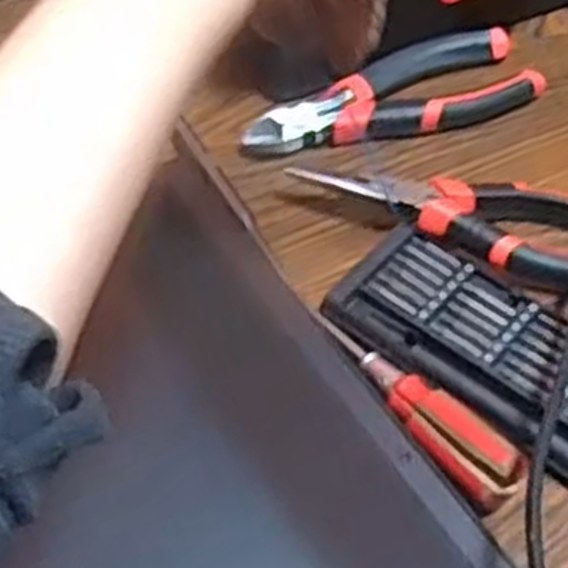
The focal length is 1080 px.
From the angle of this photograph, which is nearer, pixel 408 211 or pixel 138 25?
pixel 138 25

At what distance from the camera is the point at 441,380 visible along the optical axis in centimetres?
45.4

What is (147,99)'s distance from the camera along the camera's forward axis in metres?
0.23

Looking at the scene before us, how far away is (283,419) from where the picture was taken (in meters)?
0.42

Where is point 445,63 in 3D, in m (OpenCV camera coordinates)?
(0.085, -0.116, 0.567)

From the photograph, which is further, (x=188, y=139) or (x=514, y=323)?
(x=188, y=139)

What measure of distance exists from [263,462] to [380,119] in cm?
20.9

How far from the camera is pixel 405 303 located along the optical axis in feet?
1.54

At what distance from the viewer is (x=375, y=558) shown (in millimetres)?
385

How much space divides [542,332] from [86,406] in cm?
28.8

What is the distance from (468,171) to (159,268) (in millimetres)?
170

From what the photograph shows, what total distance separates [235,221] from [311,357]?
0.276ft

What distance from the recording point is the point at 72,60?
232 millimetres

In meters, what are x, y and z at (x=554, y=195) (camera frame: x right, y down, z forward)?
(0.127, -0.041, 0.500)

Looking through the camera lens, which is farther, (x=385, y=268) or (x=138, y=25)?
(x=385, y=268)

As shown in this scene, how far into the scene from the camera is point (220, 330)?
1.447 feet

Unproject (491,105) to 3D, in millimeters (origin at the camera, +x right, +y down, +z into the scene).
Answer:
(106, -91, 545)

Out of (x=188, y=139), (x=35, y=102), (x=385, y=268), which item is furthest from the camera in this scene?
(x=188, y=139)

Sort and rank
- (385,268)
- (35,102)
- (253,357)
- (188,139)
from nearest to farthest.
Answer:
(35,102) < (253,357) < (385,268) < (188,139)

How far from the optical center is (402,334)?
464 mm

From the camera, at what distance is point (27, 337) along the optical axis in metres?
0.18

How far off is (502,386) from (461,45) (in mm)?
209

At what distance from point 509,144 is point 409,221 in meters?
0.09
